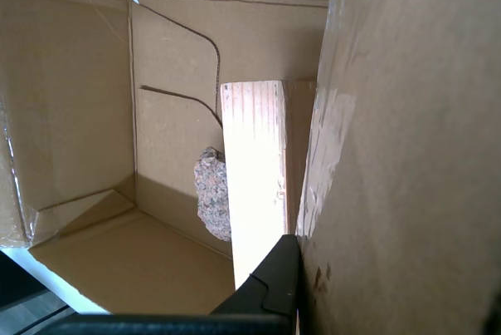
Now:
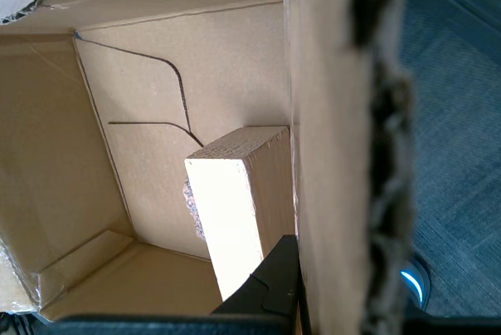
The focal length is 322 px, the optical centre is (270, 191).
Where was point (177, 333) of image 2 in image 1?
on the gripper
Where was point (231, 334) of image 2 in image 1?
on the gripper
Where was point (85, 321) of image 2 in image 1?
on the gripper
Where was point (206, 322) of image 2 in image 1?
on the gripper
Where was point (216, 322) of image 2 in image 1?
on the gripper
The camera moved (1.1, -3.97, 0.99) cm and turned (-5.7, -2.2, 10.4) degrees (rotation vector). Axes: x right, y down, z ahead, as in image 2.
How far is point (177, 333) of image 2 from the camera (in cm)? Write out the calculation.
Match in image 1: it moves with the camera, so can't triangulate
Depth ~ 3.3 cm
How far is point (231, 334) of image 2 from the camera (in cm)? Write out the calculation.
Match in image 1: it moves with the camera, so can't triangulate
Depth ~ 3.3 cm
